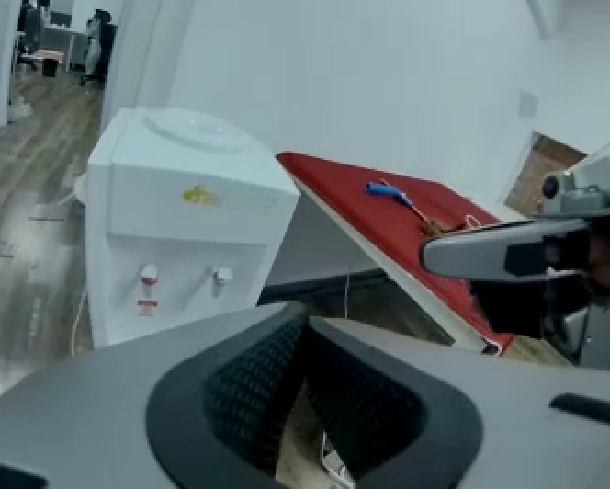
Query: the depth at the spot at pixel 469,214?
A) 1134 mm
B) 576 mm
C) 2230 mm
Result: A
Query: Q: distance between the spot at pixel 440,50 and the spot at pixel 476,54?
A) 349 mm
B) 615 mm
Result: A
Query: What distance is the spot at pixel 239,109 from the camera at?
A) 1550 mm
B) 3303 mm
C) 727 mm
Result: C
Query: Tell me the distance between the spot at pixel 495,124 and the spot at pixel 469,214.
A) 499 mm
B) 977 mm
Result: B
Query: Which is farther away in this picture, the spot at pixel 440,50 or the spot at pixel 443,0?
A) the spot at pixel 440,50
B) the spot at pixel 443,0
Result: A
Query: how far is it the spot at pixel 226,221 to the spot at pixel 443,0
A) 4775 mm
B) 1223 mm
C) 2417 mm
Result: B
Query: How far off is the spot at pixel 476,54 from whoever took this picture?
A) 6520 mm
B) 1956 mm
C) 3571 mm
D) 1071 mm
Result: D
Query: Please tell me the depth of the spot at pixel 226,221 as seen from the camera.
A) 207 mm
B) 1381 mm
C) 390 mm
D) 734 mm
Result: C
